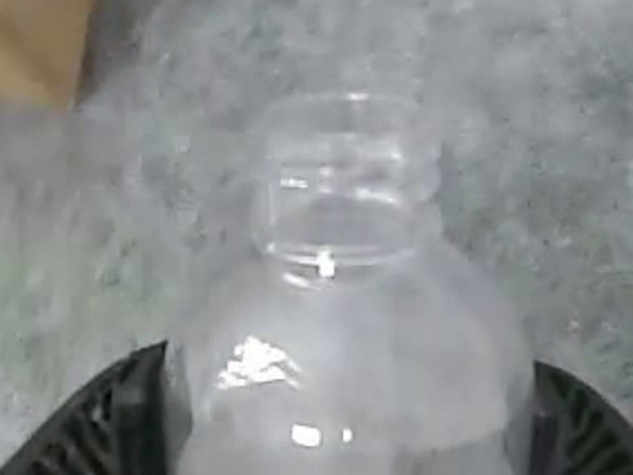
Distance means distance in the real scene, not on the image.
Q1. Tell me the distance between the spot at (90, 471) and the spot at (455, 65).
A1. Somewhere around 5.1 in.

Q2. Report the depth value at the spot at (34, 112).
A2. 8.4 in.

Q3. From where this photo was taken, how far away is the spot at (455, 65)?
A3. Close to 8.3 in.

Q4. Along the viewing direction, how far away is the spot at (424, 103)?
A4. 8.3 in from the camera.

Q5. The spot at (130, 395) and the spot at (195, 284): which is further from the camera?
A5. The spot at (195, 284) is farther.

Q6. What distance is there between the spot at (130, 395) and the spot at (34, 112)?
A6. Approximately 4.2 in.

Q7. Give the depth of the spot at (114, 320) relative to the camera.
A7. Depth: 8.0 in.

